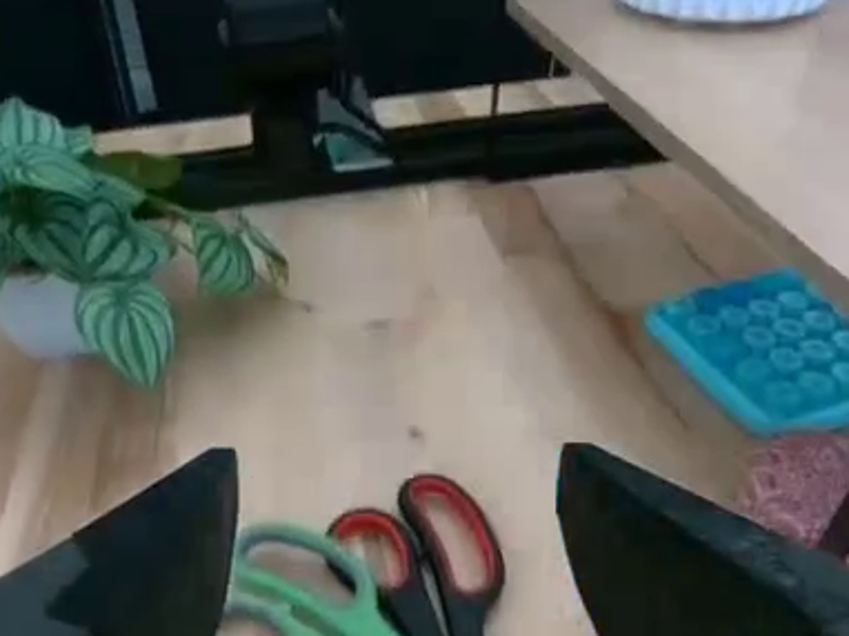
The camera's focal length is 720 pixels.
If each object's y is its pixel distance from the top edge of the image, which is farther from zero, the speckled pink roll or the potted plant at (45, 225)?
Answer:
the speckled pink roll
Which horizontal direction in the image must a gripper holding the potted plant go to deliver it to the speckled pink roll, left or right?
Answer:
right
If the arm reached for the image centre instead of the speckled pink roll, which way would it need to shift to reach the speckled pink roll, right or left?
Answer:
right
In a top-to-bottom list of what's in the photo, would the speckled pink roll be placed ahead of the potted plant?
Answer:
no
Suppose the gripper grabbed at its current spot and missed the potted plant; from the camera's view, was the potted plant to the left or right of the miss?
Answer:
left
